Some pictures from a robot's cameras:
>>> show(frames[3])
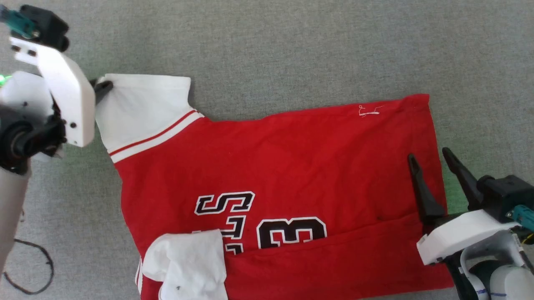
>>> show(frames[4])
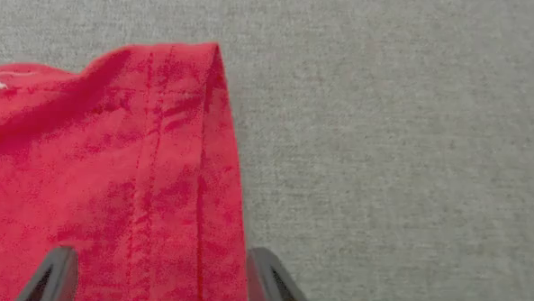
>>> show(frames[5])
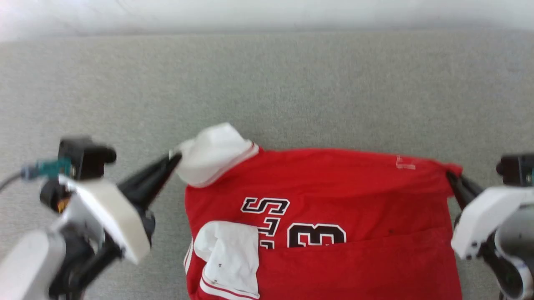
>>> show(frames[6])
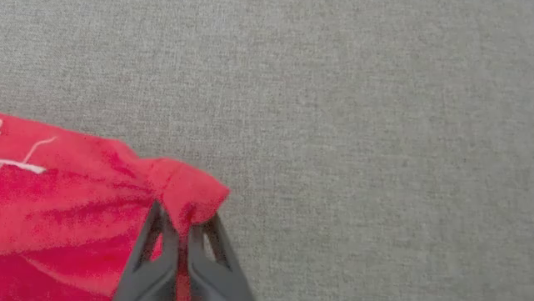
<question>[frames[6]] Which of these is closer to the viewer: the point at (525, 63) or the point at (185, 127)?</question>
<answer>The point at (185, 127).</answer>
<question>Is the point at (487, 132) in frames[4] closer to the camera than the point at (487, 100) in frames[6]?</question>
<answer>Yes.</answer>
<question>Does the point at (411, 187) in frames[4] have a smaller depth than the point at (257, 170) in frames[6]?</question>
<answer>Yes.</answer>
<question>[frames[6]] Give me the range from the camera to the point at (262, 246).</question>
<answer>About 17.5 cm.</answer>
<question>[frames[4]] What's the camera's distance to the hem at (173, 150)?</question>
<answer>About 12.9 cm.</answer>
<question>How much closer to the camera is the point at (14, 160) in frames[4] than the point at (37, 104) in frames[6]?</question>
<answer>6.7 cm.</answer>
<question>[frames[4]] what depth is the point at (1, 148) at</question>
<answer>About 12.0 cm.</answer>
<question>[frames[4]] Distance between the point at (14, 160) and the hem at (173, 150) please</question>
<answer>About 4.7 cm.</answer>
